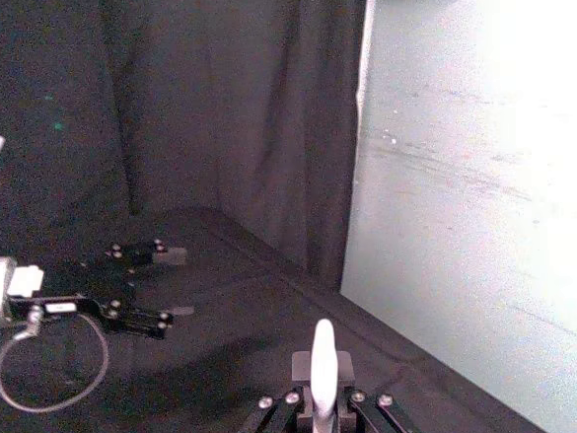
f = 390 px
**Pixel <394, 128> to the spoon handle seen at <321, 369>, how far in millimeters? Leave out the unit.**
750

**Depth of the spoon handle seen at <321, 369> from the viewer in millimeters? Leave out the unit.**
139

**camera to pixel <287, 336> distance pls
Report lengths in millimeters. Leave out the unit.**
488

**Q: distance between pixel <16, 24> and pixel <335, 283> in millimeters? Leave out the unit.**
830

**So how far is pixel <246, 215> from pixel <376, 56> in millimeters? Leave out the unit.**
457

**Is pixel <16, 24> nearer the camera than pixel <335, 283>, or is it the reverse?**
pixel <16, 24>

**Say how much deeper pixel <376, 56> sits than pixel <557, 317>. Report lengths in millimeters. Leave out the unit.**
195

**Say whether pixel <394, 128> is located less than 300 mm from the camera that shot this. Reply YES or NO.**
NO

